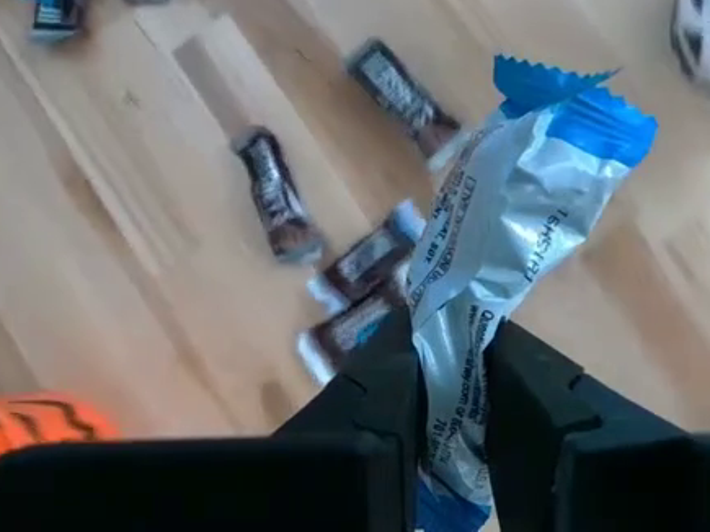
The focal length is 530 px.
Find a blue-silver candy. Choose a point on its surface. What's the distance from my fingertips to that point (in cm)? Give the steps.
Where the fingertips would meet: at (453, 330), depth ≈ 10.9 cm
Blue-silver candy: at (526, 224), depth ≈ 8.6 cm
Forward = object depth - fingertip depth = 8.6 - 10.9 = -2.3 cm
Right of the fingertips ≈ 1.0 cm
Down from the fingertips ≈ -2.1 cm
Distance = sqrt(forward^2 + right^2 + down^2) = sqrt((-2.3)^2 + 1.0^2 + (-2.1)^2) = 3.3 cm
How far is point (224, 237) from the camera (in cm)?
32.3
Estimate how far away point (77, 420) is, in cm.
29.8
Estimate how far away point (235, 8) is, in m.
0.332
